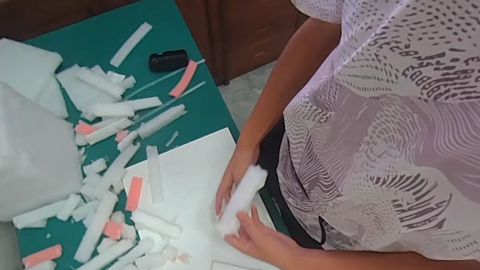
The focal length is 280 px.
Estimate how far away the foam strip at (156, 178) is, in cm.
70.9
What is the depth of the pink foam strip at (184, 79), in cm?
79.2
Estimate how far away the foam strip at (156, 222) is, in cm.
64.5
